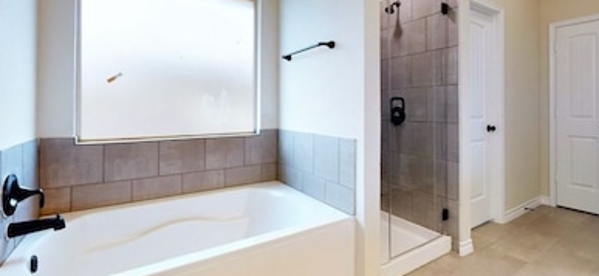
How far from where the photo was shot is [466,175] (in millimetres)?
2057

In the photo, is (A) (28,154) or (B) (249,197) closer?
(A) (28,154)

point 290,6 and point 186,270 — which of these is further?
point 290,6

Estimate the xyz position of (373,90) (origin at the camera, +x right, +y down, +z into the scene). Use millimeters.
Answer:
(395, -248, 1464)

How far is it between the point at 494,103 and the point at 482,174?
0.63 metres

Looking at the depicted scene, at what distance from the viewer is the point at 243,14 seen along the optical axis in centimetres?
219

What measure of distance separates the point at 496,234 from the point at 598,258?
0.60 metres

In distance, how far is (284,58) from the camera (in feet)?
7.02

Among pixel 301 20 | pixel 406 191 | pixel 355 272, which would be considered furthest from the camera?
pixel 406 191

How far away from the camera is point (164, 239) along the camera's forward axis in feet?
6.30

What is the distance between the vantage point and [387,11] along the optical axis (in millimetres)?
2172

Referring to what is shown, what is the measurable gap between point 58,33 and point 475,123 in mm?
2924

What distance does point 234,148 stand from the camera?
87.0 inches

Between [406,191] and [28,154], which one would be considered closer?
[28,154]

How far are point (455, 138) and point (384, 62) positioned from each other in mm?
764

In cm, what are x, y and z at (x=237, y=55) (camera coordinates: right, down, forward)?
(-44, -63, 220)

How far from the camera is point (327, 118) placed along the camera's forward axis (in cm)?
172

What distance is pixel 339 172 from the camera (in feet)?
5.43

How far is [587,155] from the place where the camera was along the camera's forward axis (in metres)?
2.50

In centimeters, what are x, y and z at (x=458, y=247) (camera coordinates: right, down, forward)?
(112, 75, 202)

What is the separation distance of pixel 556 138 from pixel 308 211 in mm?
2720

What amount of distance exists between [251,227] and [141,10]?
157 centimetres

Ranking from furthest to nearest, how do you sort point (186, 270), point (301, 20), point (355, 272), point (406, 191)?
point (406, 191), point (301, 20), point (355, 272), point (186, 270)
